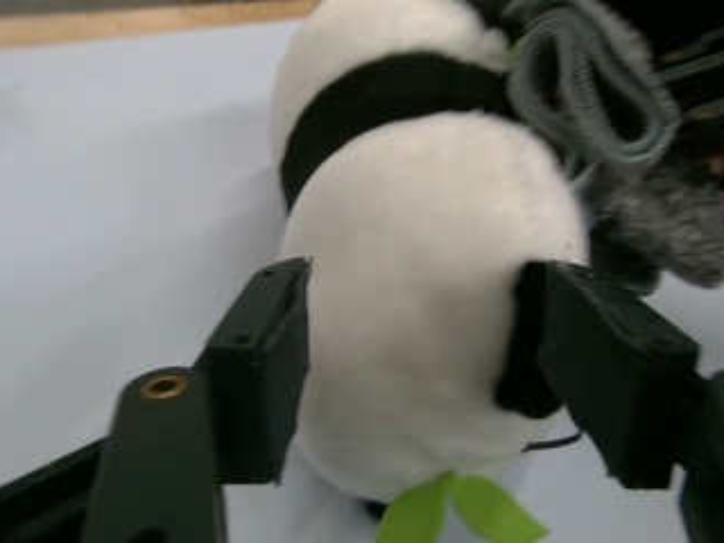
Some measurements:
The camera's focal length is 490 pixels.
### Tell which is farther away: the point at x=274, y=410 or the plush panda at x=426, y=295. Use a full sentence.
As for the point at x=274, y=410 and the plush panda at x=426, y=295, the farther away is the plush panda at x=426, y=295.

### What distance separates the point at x=261, y=259 from the plush panda at x=426, y=295? Use a full sentence.
The estimated distance from the plush panda at x=426, y=295 to the point at x=261, y=259 is 5.6 inches.

### Looking at this photo, what's the depth of the point at x=35, y=399? Use a full sentence.
Along the camera's viewing axis, the point at x=35, y=399 is 7.1 inches out.

### Which of these is closer to the viewer: the point at x=410, y=478 or the point at x=709, y=179? Use a full sentence.
Looking at the point at x=410, y=478 and the point at x=709, y=179, the camera sits closer to the point at x=410, y=478.

